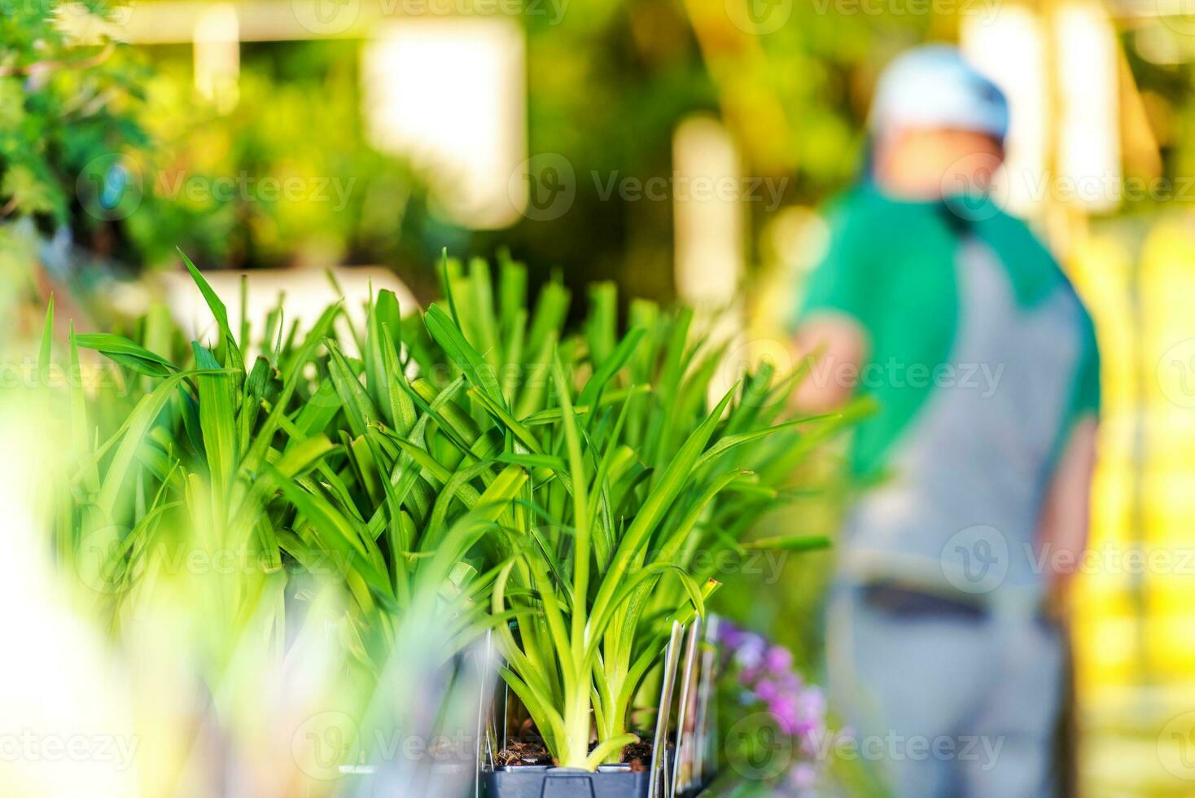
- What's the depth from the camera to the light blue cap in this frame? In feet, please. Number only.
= 9.1
